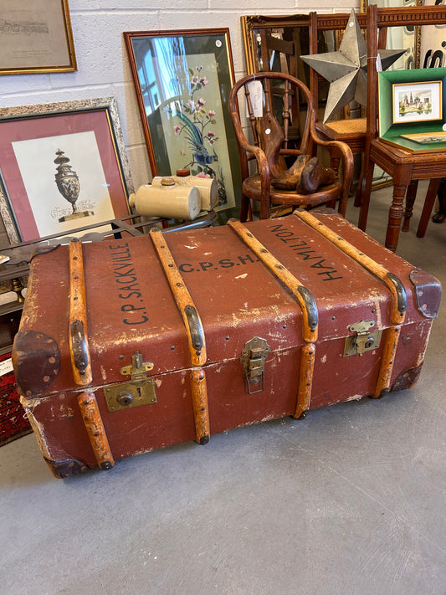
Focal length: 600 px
Set the gripper width for the brass latch seen at [132, 387]: how wide is it?
Options: 170 mm | 343 mm | 84 mm
84 mm
Set the gripper width for the brass lock plate seen at [254, 363]: how wide is it?
Options: 104 mm | 69 mm | 46 mm | 30 mm
46 mm
What size is the brass lock plate seen at [254, 363] along its longest edge?
Options: 220 mm | 111 mm
111 mm
Compute the real length of the brass latch seen at [132, 387].
Options: 61 mm | 120 mm
120 mm
Determine whether the vintage travel chest or the framed botanical artwork seen at [187, 104] is larger by longest dimension.
Options: the framed botanical artwork | the vintage travel chest
the vintage travel chest
